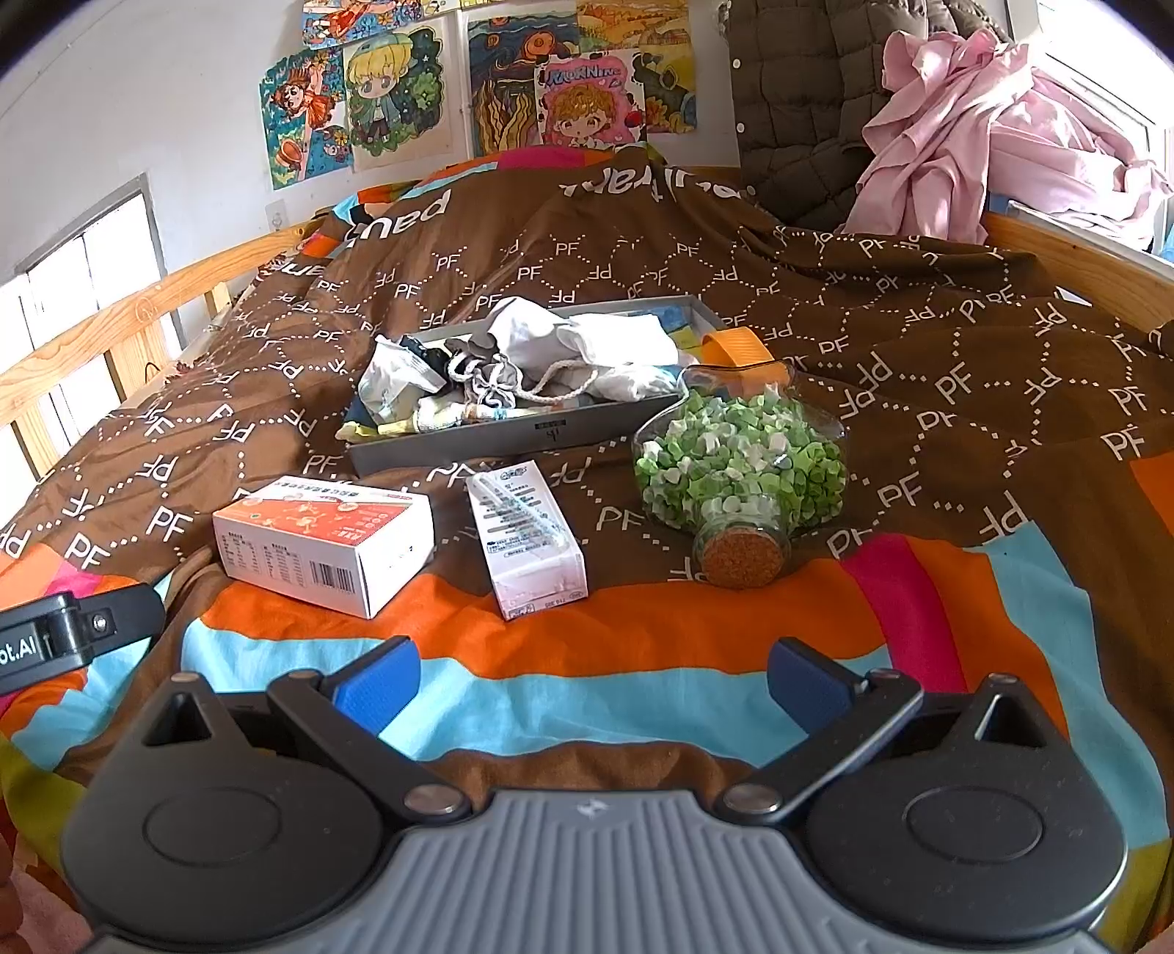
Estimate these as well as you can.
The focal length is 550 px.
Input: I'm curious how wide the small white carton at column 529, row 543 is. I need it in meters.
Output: Just about 0.052 m.
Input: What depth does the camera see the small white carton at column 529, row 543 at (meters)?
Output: Close to 0.313 m.
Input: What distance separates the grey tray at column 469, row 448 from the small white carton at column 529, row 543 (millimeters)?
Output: The distance is about 134 mm.
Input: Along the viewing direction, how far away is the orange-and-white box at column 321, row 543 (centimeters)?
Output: That's 26.7 cm.
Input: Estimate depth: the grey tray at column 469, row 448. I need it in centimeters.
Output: Depth: 41.3 cm.
